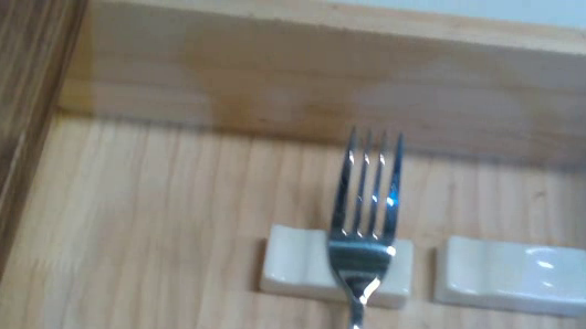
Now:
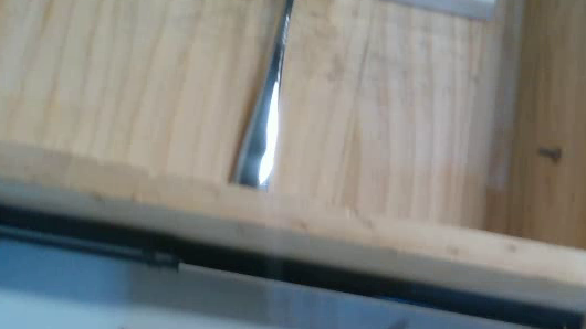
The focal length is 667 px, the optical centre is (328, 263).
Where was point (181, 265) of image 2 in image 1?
out of view
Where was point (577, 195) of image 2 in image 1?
out of view
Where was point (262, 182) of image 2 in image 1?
out of view
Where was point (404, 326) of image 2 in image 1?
out of view
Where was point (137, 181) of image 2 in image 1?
out of view
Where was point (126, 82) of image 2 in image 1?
out of view
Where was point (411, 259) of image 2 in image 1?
out of view
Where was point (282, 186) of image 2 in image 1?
out of view
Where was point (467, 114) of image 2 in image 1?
out of view
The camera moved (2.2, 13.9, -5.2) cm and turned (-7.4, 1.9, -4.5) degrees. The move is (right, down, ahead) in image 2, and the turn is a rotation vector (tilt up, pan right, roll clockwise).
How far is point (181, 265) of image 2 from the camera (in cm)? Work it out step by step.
In image 1: out of view, so can't triangulate
Depth: about 29.9 cm
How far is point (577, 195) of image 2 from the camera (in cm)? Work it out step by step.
In image 1: out of view, so can't triangulate
Depth: about 30.1 cm
